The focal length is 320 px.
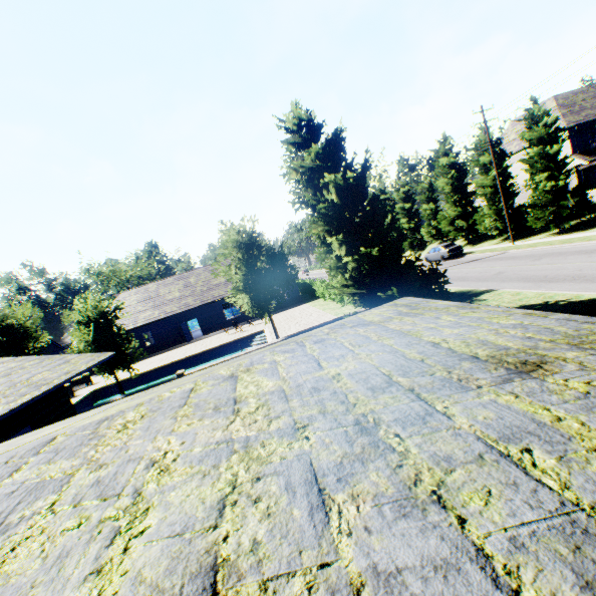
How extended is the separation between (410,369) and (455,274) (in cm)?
2427

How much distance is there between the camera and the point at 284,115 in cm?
1229

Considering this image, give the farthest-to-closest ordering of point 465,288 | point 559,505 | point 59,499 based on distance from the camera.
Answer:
point 465,288 > point 59,499 > point 559,505

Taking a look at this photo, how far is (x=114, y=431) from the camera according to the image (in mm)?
1974

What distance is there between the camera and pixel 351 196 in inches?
476

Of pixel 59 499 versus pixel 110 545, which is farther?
pixel 59 499

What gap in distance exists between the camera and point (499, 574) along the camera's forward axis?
2.59ft

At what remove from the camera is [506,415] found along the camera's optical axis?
1554 millimetres

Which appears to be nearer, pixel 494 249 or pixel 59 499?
pixel 59 499

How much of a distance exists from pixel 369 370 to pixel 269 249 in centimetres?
1691

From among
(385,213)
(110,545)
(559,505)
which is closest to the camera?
(559,505)

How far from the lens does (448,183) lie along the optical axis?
35707 mm

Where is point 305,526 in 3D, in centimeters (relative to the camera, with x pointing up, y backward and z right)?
(-75, -103, 3)

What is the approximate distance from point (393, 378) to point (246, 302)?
16.0m

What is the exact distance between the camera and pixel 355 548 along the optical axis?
923 millimetres

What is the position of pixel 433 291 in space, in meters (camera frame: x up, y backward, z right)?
(0.24, -12.07, 5.15)

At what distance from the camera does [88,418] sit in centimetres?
282

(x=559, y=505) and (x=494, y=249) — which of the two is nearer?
(x=559, y=505)

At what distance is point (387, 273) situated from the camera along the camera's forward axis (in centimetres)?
1274

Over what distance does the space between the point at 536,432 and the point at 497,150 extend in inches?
1404

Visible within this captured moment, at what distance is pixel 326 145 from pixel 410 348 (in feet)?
39.3

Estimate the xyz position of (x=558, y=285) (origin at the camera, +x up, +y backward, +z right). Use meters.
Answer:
(0.54, -13.89, 11.41)

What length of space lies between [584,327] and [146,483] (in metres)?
3.70
